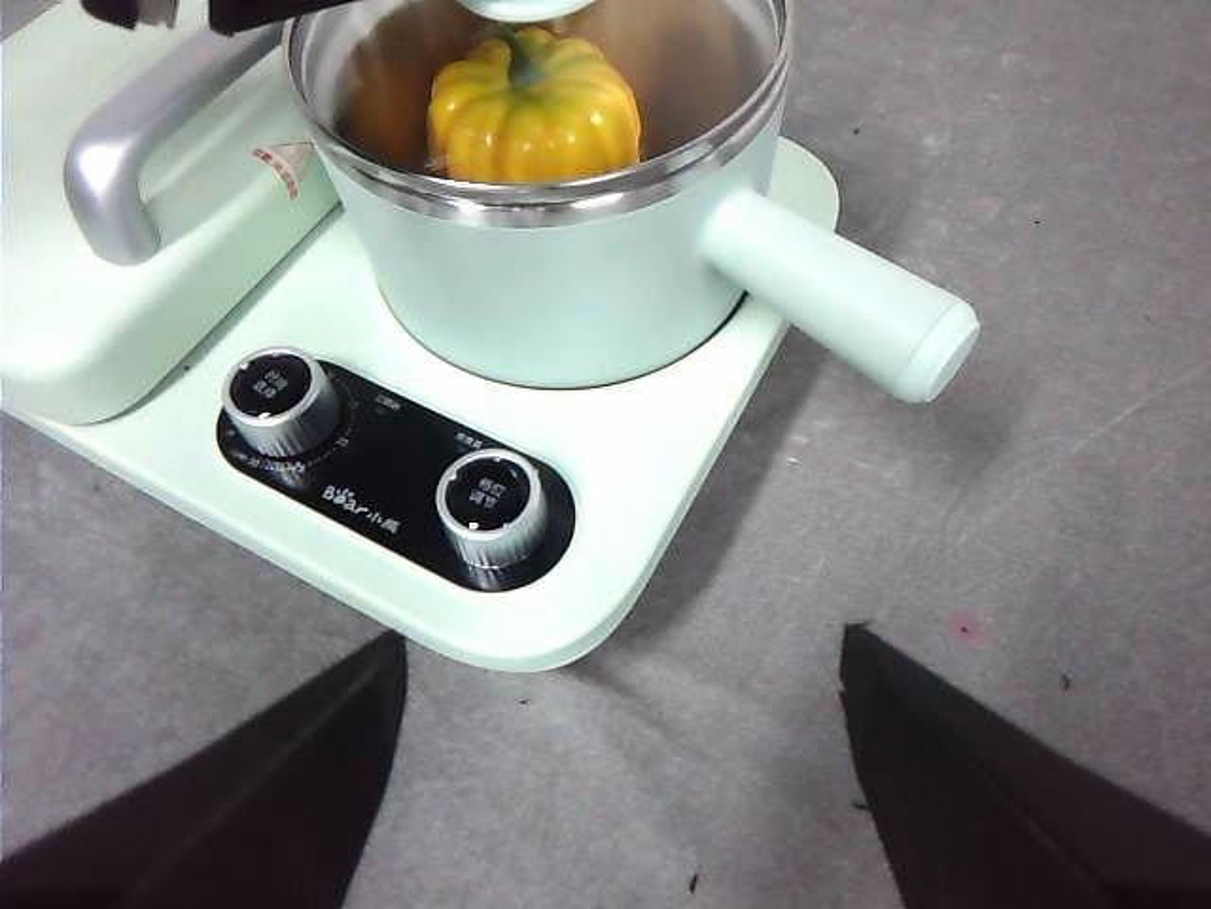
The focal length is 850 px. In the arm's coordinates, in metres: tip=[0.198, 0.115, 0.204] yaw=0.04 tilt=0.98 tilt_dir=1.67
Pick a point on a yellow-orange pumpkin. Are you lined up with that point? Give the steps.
Yellow-orange pumpkin: at (534, 105)
Going straight down, the gripper lands at: (663, 876)
Gap right in the picture ≈ -0.039 m
Gap up in the picture ≈ 0.233 m
Picture right, in the arm's axes = (cos(yaw), sin(yaw)) = (cos(0.04), sin(0.04)) = (0.999, 0.040)
Picture up, in the arm's axes = (-sin(yaw), cos(yaw)) = (-0.040, 0.999)
Move = gap right × picture right + gap up × picture up = -0.039 × (0.999, 0.040) + 0.233 × (-0.040, 0.999) = (-0.048, 0.231) m
New position = tip + move = (0.198, 0.115) + (-0.048, 0.231) = (0.150, 0.346) m
Distance to move = √((-0.048)² + 0.231²) = 0.236 m
Lined up (within 0.02 m)? 0.236 ≥ 0.02, so no
